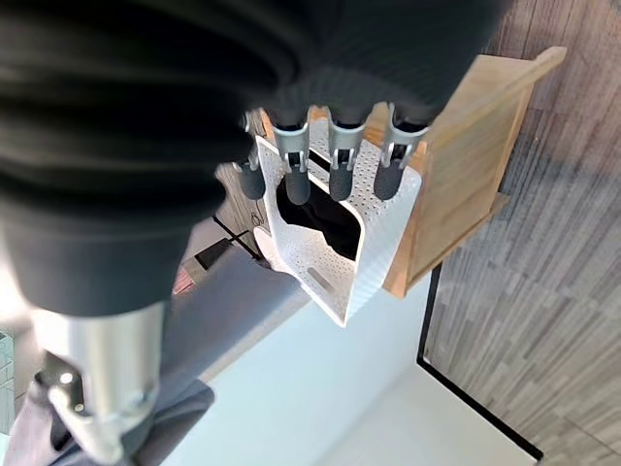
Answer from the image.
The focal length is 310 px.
Input: What is the distance between the spot at pixel (241, 150) and the spot at pixel (56, 350), measured point to point (centimetres)?
Output: 7.0 cm
Input: Any idea how far the spot at pixel (273, 378) is from the spot at pixel (436, 234) (centimetres)?
Output: 56.2 cm
Input: Is it more than 3 cm from the camera to the spot at pixel (241, 150)? True or false?
Output: True
